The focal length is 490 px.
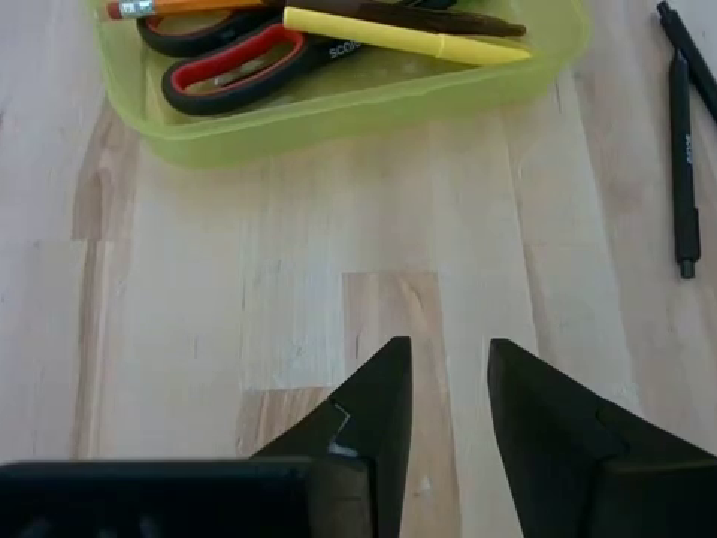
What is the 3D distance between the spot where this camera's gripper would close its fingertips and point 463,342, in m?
0.108

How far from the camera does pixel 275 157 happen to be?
9.10 inches

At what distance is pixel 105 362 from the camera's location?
19.7 cm

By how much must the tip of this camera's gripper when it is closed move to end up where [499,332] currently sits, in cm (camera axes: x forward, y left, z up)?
(10.7, -4.3, -0.9)

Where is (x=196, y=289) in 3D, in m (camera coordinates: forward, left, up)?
(0.209, 0.067, -0.008)

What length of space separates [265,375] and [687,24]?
0.329 metres

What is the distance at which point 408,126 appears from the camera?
24.4cm

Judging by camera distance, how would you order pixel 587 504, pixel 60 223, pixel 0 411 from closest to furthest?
pixel 587 504 → pixel 0 411 → pixel 60 223

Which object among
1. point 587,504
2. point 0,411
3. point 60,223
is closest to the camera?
point 587,504

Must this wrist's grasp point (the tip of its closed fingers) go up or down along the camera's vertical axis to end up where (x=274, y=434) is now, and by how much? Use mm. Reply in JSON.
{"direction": "down", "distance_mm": 45}

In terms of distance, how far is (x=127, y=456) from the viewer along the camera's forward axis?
7.40 inches

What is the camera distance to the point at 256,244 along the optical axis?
0.218 metres

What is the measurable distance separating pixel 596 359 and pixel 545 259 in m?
0.053

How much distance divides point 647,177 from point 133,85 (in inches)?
10.38

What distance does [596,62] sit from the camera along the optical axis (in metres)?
0.269

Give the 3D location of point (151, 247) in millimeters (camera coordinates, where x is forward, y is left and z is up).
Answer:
(213, 86, 9)

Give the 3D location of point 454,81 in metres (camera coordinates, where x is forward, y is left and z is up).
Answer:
(0.235, -0.048, 0.092)

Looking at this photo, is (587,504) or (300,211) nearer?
(587,504)

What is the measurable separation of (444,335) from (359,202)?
0.240 feet

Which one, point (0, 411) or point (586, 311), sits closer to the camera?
point (0, 411)

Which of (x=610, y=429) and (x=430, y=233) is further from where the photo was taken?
(x=430, y=233)

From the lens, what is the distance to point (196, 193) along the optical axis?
0.729ft

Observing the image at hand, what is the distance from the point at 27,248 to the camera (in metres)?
0.208

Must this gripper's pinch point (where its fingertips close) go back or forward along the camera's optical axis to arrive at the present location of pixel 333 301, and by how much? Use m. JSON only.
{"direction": "forward", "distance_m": 0.105}

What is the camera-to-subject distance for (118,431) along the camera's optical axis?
190 millimetres

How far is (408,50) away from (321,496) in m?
0.240

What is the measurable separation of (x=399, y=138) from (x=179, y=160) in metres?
0.102
